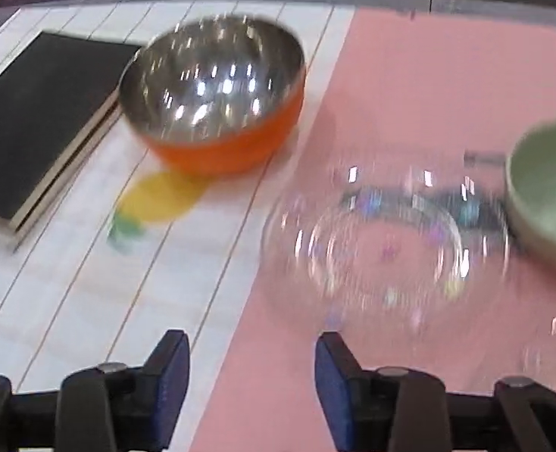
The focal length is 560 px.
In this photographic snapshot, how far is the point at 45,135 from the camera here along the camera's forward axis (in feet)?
1.391

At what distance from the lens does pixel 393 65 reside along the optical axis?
1.458 feet

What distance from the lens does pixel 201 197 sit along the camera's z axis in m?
0.392

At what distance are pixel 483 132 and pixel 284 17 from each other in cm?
22.4

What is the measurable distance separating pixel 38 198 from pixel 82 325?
116 millimetres

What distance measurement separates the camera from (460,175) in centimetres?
36.9

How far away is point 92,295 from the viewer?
35.7 cm

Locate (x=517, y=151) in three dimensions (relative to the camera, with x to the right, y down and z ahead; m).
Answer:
(0.140, -0.043, 0.310)

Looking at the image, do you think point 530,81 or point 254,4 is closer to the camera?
point 530,81

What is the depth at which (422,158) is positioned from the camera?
38.1 cm

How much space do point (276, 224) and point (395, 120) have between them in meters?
0.123

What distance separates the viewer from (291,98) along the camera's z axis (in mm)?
346

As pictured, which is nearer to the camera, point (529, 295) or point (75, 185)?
point (529, 295)

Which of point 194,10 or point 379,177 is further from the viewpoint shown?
point 194,10

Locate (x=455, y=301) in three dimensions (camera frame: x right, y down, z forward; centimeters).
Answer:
(10.3, 4.4, 31.7)

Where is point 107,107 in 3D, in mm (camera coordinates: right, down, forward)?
(-140, -97, 447)

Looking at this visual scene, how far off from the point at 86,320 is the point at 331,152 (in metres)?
0.202

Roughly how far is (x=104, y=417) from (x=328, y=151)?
338 mm

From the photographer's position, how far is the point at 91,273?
0.367 meters

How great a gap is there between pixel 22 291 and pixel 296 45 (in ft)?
0.830

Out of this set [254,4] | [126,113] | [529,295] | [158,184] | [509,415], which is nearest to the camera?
[509,415]

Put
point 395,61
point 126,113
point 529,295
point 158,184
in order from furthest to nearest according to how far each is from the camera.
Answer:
point 395,61
point 158,184
point 126,113
point 529,295

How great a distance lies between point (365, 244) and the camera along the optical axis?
0.349 metres
